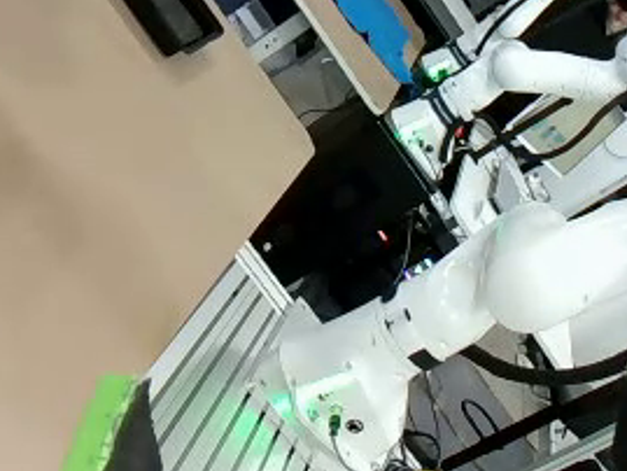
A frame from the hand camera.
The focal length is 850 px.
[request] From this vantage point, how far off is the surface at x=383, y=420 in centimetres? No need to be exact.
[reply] 106 centimeters.
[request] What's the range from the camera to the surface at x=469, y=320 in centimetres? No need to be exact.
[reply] 99 centimeters.
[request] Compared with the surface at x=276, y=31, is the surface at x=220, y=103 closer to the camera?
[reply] Yes.
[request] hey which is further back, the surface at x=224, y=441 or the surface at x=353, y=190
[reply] The surface at x=353, y=190.
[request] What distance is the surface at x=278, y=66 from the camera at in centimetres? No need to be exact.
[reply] 219 centimeters.
